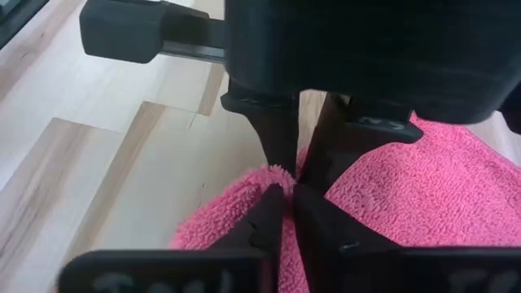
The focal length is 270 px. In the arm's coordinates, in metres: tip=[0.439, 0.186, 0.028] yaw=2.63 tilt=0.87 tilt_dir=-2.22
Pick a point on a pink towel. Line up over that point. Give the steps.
Pink towel: at (431, 190)
Spot straight below the gripper: (288, 192)
Gap right in the picture ≈ 0.112 m
Gap up in the picture ≈ 0.024 m
Picture right, in the arm's axes = (cos(yaw), sin(yaw)) = (cos(2.63), sin(2.63)) = (-0.872, 0.490)
Picture up, in the arm's axes = (-sin(yaw), cos(yaw)) = (-0.490, -0.872)
Move = gap right · picture right + gap up · picture up = 0.112 · (-0.872, 0.490) + 0.024 · (-0.490, -0.872) = (-0.109, 0.034) m
Target = tip + move = (0.439, 0.186) + (-0.109, 0.034) = (0.330, 0.220) m
Length of the move = √((-0.109)² + 0.034²) = 0.114 m
Already lined up (within 0.02 m)? 0.114 ≥ 0.02, so no
